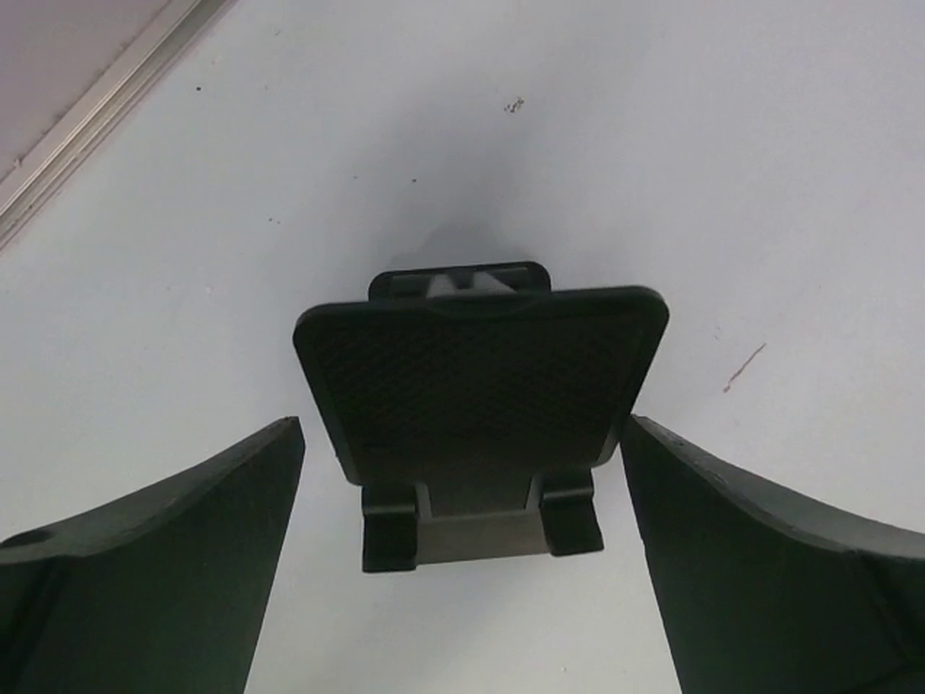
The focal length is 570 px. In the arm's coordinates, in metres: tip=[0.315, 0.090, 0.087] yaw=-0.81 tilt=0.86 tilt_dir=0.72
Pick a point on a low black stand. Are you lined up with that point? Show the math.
Low black stand: pixel (473, 389)
Going straight down, the gripper lands at: (460, 418)
Error right in the image ≈ 0.002 m
Error up in the image ≈ 0.011 m
Image right, in the arm's axes = (cos(yaw), sin(yaw)) = (cos(-0.81), sin(-0.81)) = (0.689, -0.724)
Image up, in the arm's axes = (-sin(yaw), cos(yaw)) = (0.724, 0.689)
Move = error right · image right + error up · image up = 0.002 · (0.689, -0.724) + 0.011 · (0.724, 0.689) = (0.009, 0.006) m
Goal = tip + move = (0.315, 0.090) + (0.009, 0.006) = (0.324, 0.096) m
Distance to move = √(0.009² + 0.006²) = 0.011 m
Lined up (within 0.02 m)? 0.011 < 0.02, so yes
